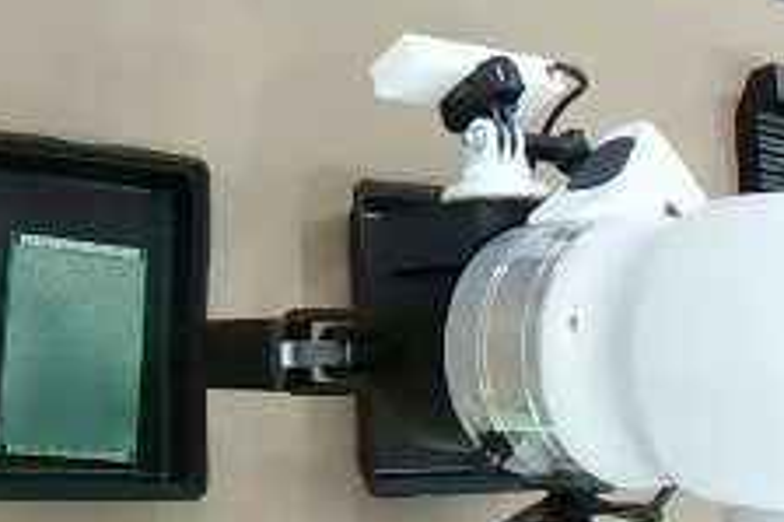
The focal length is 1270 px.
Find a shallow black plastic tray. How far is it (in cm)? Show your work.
Position in the image: (33, 187)
Edge pixels: (79, 500), (85, 146)
Span in the image = √((85 − 79)² + (500 − 146)²) = 354 px
True span ≈ 19.0 cm
Depth = focal length × true span / span in the image = 1270 × 19.0 / 354 = 68.2 cm
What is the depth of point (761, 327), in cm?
29.8
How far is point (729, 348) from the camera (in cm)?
30.6
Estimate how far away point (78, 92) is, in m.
0.687
